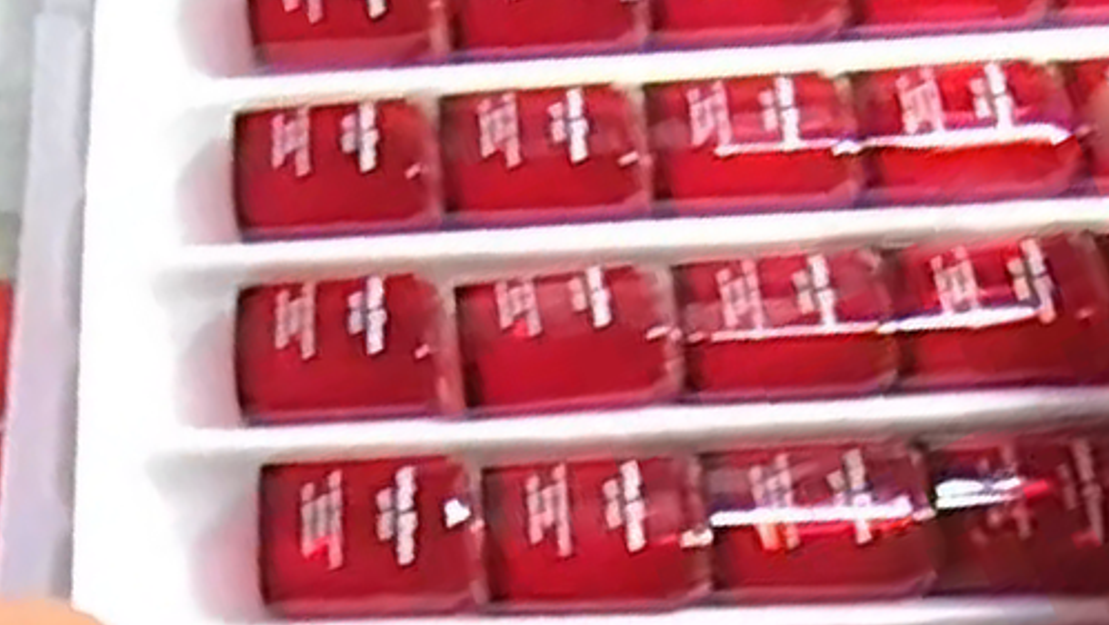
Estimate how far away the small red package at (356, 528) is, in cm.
30.6
